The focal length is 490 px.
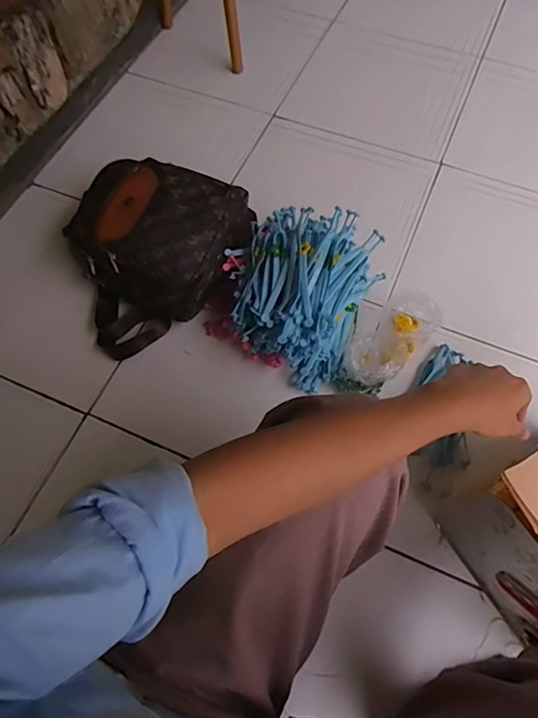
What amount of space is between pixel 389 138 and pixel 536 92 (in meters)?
0.48

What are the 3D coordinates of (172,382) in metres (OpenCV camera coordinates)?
(-0.172, 0.042, 0.862)

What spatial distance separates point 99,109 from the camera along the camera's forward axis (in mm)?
1070

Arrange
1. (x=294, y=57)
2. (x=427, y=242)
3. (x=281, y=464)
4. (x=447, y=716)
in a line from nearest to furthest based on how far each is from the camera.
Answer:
(x=281, y=464) < (x=447, y=716) < (x=427, y=242) < (x=294, y=57)

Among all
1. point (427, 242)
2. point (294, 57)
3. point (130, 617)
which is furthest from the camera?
point (294, 57)

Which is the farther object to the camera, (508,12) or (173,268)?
(508,12)

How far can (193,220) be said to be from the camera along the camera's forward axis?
79.7cm

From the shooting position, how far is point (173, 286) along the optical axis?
0.79m

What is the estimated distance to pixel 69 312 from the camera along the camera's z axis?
100.5 cm

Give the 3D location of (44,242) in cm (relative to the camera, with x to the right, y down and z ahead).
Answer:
(-45.5, -23.8, 98.6)

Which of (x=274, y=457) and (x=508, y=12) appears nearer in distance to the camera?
(x=274, y=457)

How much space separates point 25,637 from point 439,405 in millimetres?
294

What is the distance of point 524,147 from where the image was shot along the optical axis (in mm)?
1327

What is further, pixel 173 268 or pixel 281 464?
pixel 173 268

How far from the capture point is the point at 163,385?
85.8 cm

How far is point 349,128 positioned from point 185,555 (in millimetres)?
1081

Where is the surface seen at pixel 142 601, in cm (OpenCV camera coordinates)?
(-6.6, 12.6, 25.2)

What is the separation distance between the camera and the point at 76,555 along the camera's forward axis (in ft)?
0.78

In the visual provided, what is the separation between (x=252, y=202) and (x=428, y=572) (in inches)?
28.63

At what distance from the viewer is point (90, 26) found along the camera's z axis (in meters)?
1.02

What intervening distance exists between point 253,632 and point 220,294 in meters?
0.59

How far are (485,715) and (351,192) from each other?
2.992 ft

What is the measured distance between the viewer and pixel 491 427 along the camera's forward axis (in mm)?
393
